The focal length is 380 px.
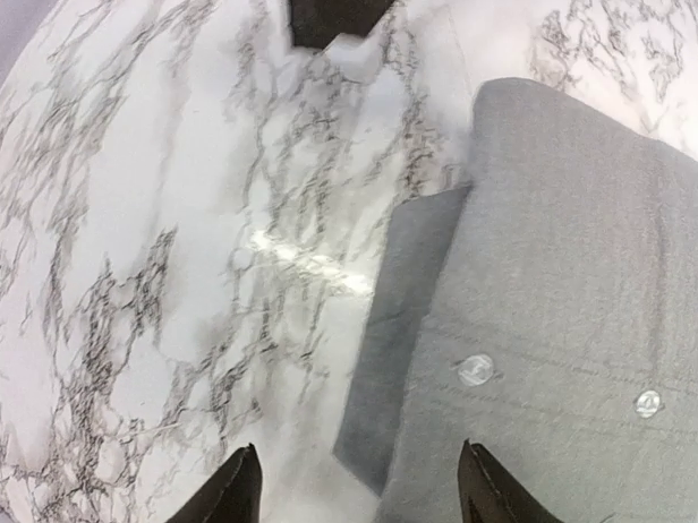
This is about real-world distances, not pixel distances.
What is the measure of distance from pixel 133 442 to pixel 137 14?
336 mm

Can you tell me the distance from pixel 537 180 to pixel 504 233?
28mm

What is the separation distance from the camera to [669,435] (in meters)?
0.117

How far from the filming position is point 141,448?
0.648 feet

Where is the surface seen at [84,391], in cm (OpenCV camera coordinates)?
(-18.0, 8.7, 20.6)

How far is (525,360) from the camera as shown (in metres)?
0.129

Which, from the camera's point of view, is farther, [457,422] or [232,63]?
[232,63]

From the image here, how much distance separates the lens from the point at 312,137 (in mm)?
214

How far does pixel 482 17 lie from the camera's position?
8.53 inches

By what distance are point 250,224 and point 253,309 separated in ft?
0.155

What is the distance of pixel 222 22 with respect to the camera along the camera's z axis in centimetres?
23.5

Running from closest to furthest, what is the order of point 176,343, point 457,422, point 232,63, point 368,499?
point 457,422, point 368,499, point 176,343, point 232,63

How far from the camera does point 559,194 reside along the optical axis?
0.451 feet

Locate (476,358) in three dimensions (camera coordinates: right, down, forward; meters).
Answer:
(0.046, 0.035, 0.129)

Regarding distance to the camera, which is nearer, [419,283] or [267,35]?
[419,283]

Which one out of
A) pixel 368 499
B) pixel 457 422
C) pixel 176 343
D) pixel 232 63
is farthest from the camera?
pixel 232 63

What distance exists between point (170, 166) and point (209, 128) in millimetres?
35

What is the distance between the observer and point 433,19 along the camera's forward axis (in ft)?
0.719

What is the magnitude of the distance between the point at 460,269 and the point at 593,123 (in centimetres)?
9.9

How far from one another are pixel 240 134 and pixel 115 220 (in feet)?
0.334

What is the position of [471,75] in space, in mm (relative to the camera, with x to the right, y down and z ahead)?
(76, -116, 210)

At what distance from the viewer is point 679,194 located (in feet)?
0.465

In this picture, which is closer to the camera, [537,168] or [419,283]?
[537,168]
